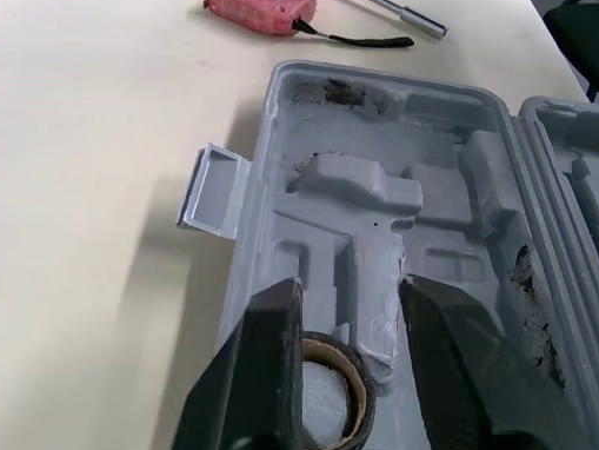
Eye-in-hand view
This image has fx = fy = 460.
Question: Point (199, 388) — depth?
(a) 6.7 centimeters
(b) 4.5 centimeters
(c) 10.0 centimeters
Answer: a

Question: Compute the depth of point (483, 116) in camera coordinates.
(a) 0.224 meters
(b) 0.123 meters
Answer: a

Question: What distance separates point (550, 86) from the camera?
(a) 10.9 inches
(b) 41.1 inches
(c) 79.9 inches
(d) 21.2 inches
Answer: a

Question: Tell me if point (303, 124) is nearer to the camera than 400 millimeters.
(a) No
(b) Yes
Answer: b

